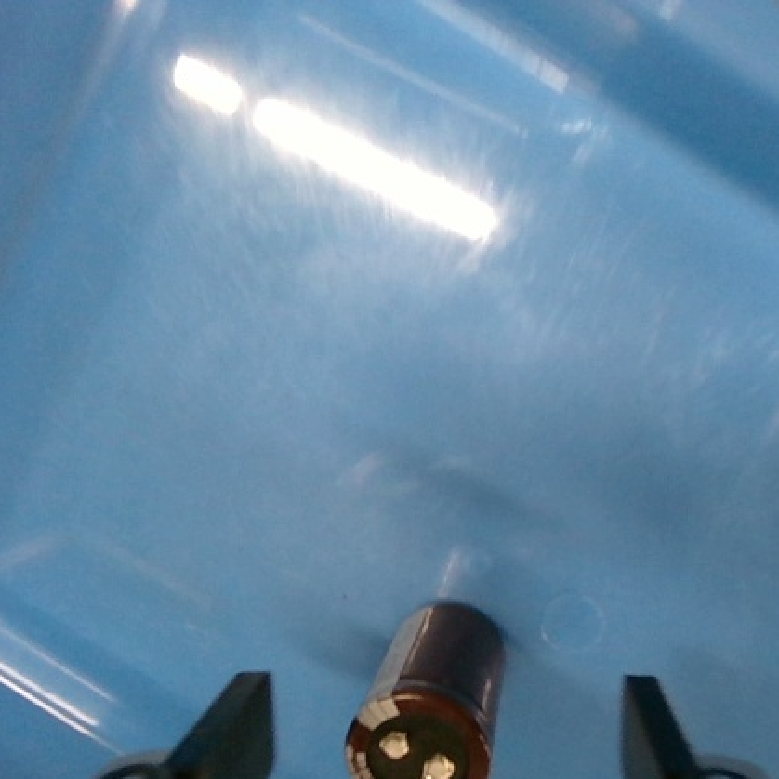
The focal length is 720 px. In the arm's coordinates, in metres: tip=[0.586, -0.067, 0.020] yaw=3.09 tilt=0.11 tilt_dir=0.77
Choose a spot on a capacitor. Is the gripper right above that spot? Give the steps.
Capacitor: pixel (421, 733)
Where the gripper would land: (445, 726)
Error right in the picture ~ -0.002 m
Error up in the picture ~ 0.010 m
Picture right, in the arm's axes = (cos(yaw), sin(yaw)) = (cos(3.09), sin(3.09)) = (-0.999, 0.052)
Picture up, in the arm's axes = (-sin(yaw), cos(yaw)) = (-0.052, -0.999)
Move = error right * picture right + error up * picture up = -0.002 * (-0.999, 0.052) + 0.010 * (-0.052, -0.999) = (0.001, -0.010) m
New position = tip + move = (0.586, -0.067) + (0.001, -0.010) = (0.587, -0.077) m
Distance to move = sqrt(0.001**2 + (-0.010)**2) = 0.010 m
Lined up (within 0.02 m)? 0.010 < 0.02, so yes
